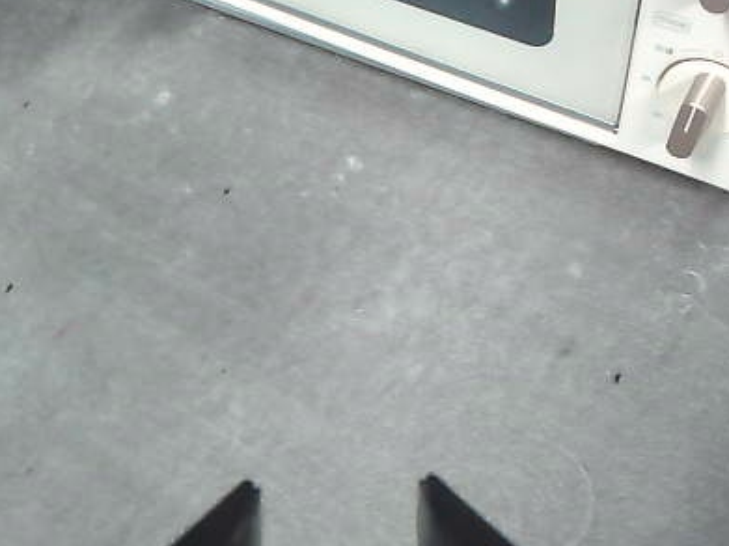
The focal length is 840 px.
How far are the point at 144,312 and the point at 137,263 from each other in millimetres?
30

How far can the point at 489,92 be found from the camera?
408mm

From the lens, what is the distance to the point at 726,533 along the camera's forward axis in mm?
326

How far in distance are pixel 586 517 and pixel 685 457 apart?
0.05m

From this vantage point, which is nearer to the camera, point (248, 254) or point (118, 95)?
point (248, 254)

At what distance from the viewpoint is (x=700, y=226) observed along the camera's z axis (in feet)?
1.28

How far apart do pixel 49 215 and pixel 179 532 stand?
19.4 centimetres

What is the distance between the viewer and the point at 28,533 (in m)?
0.36

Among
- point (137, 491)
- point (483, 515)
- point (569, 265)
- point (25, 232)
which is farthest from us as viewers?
point (25, 232)

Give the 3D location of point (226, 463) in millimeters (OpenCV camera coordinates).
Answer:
(-61, 84, 367)

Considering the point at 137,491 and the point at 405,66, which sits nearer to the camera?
the point at 137,491

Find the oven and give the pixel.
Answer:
(603, 28)

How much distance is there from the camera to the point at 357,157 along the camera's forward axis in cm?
43.9

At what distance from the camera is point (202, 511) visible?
357 millimetres

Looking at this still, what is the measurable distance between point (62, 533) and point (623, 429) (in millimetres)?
245

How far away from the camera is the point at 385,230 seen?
16.33 inches

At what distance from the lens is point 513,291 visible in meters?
0.39

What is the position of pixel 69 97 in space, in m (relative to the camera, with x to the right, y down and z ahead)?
(-0.171, -0.102, 0.489)
